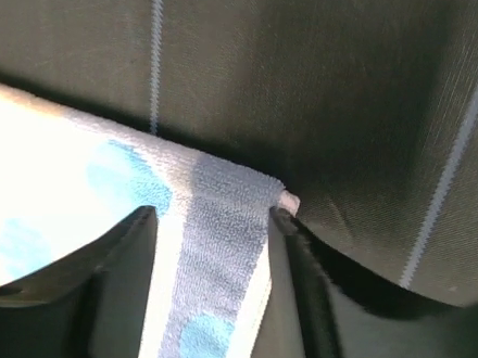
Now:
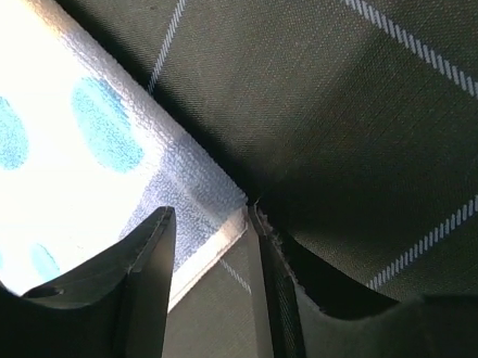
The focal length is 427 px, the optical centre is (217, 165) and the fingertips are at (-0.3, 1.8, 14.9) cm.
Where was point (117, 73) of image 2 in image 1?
[120, 129]
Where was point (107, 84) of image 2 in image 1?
[115, 141]
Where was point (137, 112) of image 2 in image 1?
[152, 152]
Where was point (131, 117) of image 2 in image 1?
[149, 159]
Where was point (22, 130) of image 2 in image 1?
[43, 240]
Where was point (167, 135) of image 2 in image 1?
[188, 159]
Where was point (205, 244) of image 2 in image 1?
[263, 251]
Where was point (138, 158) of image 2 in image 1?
[167, 200]
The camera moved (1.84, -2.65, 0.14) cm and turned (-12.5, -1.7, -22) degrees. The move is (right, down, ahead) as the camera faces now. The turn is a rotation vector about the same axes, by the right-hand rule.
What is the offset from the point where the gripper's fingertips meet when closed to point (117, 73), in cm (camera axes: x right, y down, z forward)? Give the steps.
In image 1: (120, 129)
Lens distortion: small
With the camera's turn undone = (120, 129) rotated by (12.5, 1.7, 22) degrees = (168, 1)
Shift in y = 1 − 73 = -72 px
Pixels from centre = 1 − 165 = -164 px
Depth = (focal length × move down − pixels from centre × move ahead) ÷ shift = (427 × (-2.65) − (-164) × 0.14) ÷ (-72) = (-1131.55 − (-22.96)) ÷ (-72) = -1108.59 ÷ (-72) = 15.4 cm
Right of the camera = (x − centre x) × depth ÷ focal length = (117 − 217) × 15.4 ÷ 427 = -3.6 cm
Down from the camera = (y − centre y) × depth ÷ focal length = (73 − 165) × 15.4 ÷ 427 = -3.3 cm
Offset = (right, down, depth) − fingertips = (-3.6, -3.3, 15.4) − (-0.3, 1.8, 14.9) = (-3.3, -5.1, 0.5) cm
Between the fingers? no
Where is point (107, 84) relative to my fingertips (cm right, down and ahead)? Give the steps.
In image 1: (115, 141)
Lens distortion: small
With the camera's turn undone = (115, 141) rotated by (12.5, 1.7, 22) degrees = (159, 11)
Shift in y = 11 − 84 = -73 px
Pixels from centre = 11 − 165 = -154 px
Depth = (focal length × move down − pixels from centre × move ahead) ÷ shift = (427 × (-2.65) − (-154) × 0.14) ÷ (-73) = (-1131.55 − (-21.56)) ÷ (-73) = -1109.99 ÷ (-73) = 15.2 cm
Right of the camera = (x − centre x) × depth ÷ focal length = (107 − 217) × 15.2 ÷ 427 = -3.9 cm
Down from the camera = (y − centre y) × depth ÷ focal length = (84 − 165) × 15.2 ÷ 427 = -2.9 cm
Offset = (right, down, depth) − fingertips = (-3.9, -2.9, 15.2) − (-0.3, 1.8, 14.9) = (-3.6, -4.7, 0.3) cm
Between the fingers? no
